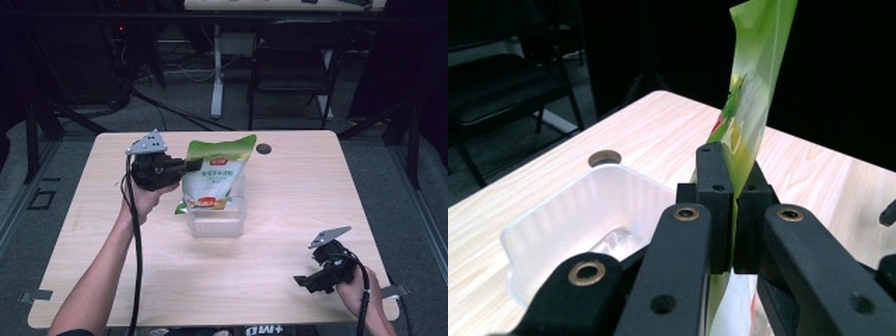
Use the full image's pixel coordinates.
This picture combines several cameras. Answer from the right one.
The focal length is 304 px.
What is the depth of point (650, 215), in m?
0.330
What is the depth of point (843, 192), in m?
0.450
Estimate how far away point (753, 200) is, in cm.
8.5
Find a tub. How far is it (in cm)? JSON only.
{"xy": [577, 210], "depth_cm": 31.1}
